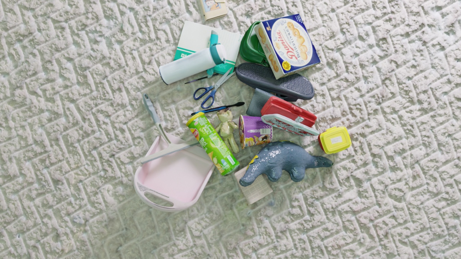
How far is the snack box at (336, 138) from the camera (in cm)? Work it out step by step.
Edges: (319, 145), (349, 134)
Real size across the view: about 10.3 cm
Size in the image = sqrt((349 - 319)^2 + (145 - 134)^2) = 32 px
Focal length: about 330 px
Depth = focal length * real size / size in the image = 330 * 10.3 / 32 = 106.2 cm
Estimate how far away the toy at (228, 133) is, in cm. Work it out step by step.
Edges: (219, 110), (238, 152)
Real size across the view: about 15.5 cm
Size in the image = sqrt((238 - 219)^2 + (152 - 110)^2) = 46 px
Depth = focal length * real size / size in the image = 330 * 15.5 / 46 = 111.2 cm
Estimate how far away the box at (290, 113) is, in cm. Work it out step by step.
Edges: (262, 108), (320, 133)
Real size across the view: about 19.8 cm
Size in the image = sqrt((320 - 262)^2 + (133 - 108)^2) = 63 px
Depth = focal length * real size / size in the image = 330 * 19.8 / 63 = 103.7 cm
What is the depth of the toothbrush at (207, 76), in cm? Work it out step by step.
Edges: (185, 83), (235, 68)
Real size across the view: about 18.2 cm
Size in the image = sqrt((235 - 185)^2 + (83 - 68)^2) = 52 px
Depth = focal length * real size / size in the image = 330 * 18.2 / 52 = 115.5 cm
